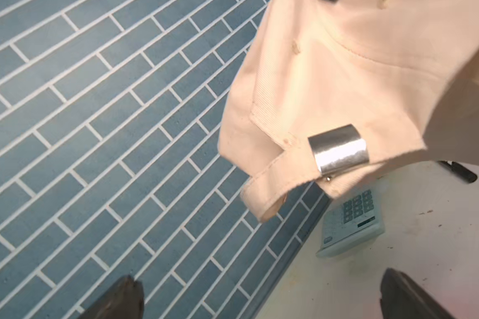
1. what correction lines the end effector up with the grey metal buckle seen at <348, 141>? horizontal and vertical
Report lengths in meters. Format: JSON Count right and down as positive.
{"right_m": 0.044, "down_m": -0.016}
2. Given the gripper's current pointing direction, how far ahead of the fingertips is the grey metal buckle seen at <348, 141> in meters? Format: JSON
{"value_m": 0.057}
